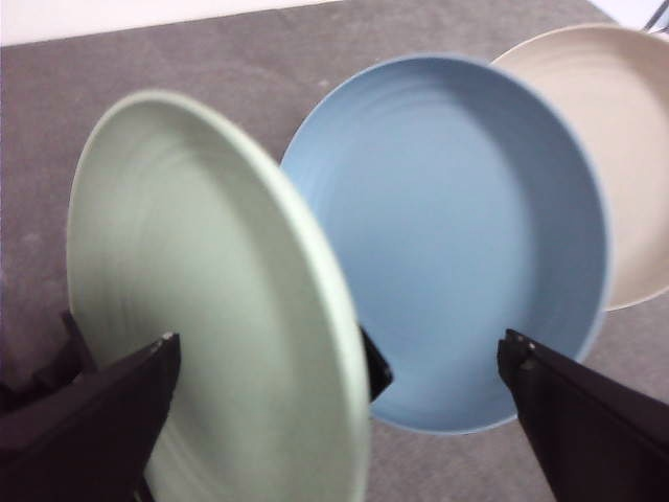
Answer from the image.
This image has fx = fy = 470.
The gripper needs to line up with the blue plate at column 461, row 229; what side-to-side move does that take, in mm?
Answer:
Right by 66 millimeters
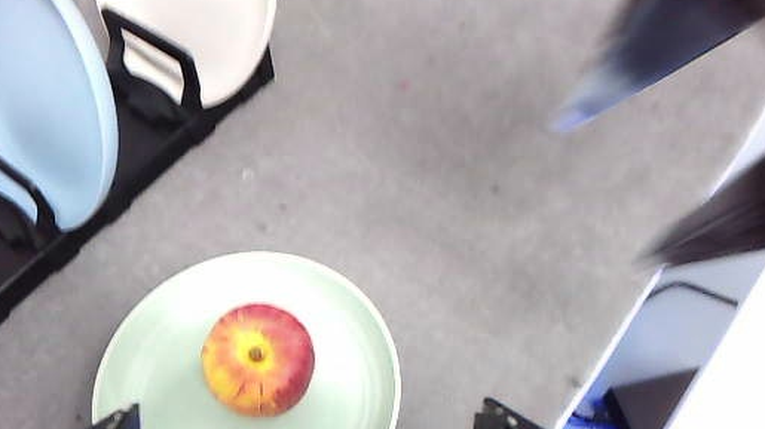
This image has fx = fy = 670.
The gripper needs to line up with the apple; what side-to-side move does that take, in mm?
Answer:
Left by 31 millimeters
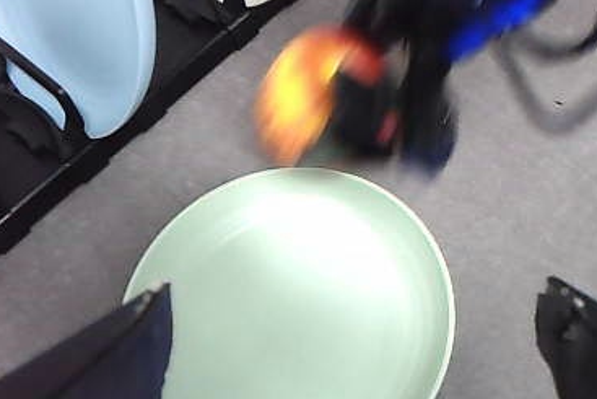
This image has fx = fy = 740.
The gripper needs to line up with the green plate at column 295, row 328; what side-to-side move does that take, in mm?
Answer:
Left by 38 millimeters
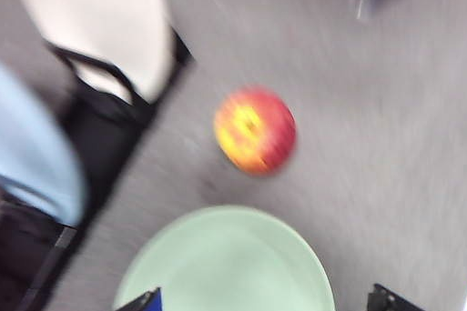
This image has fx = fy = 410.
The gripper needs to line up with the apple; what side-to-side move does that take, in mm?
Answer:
Left by 9 millimeters
